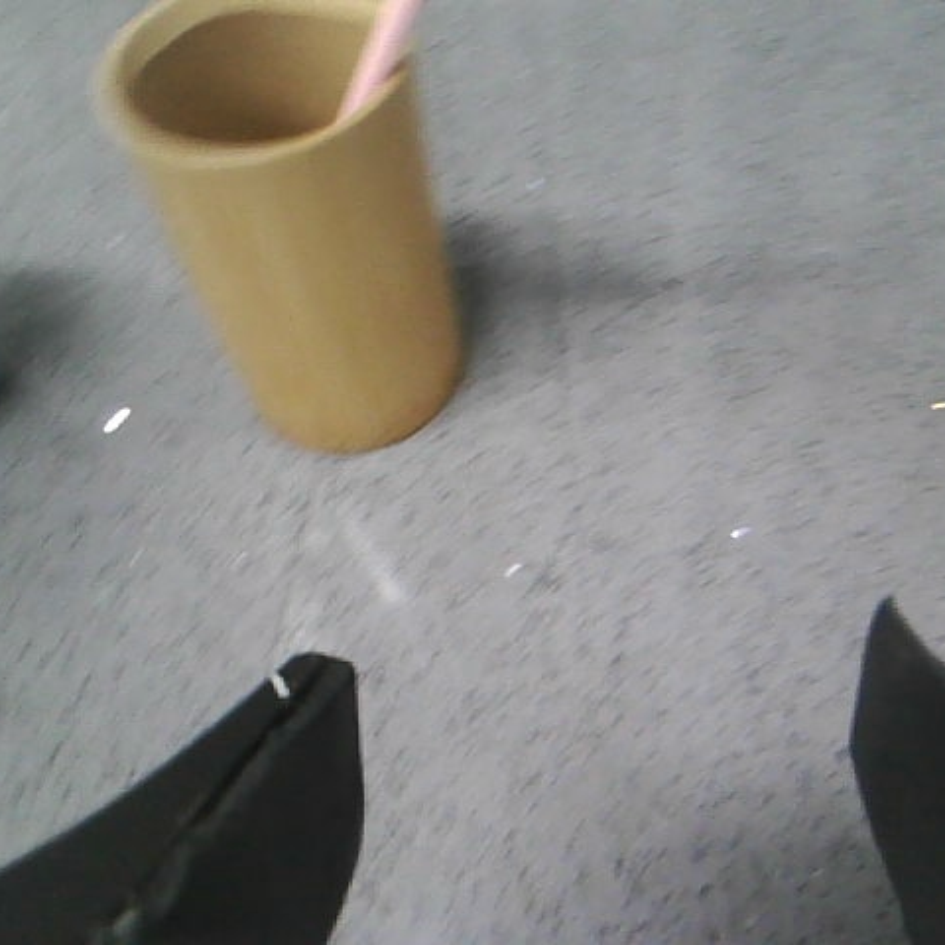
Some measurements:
the cup @ (298,211) lateral displacement (centimetres) = 7.8 to the left
the cup @ (298,211) depth estimate (centimetres) = 25.3
up-down alignment to the cup @ (298,211), tool frame (centimetres) = 4.0 up
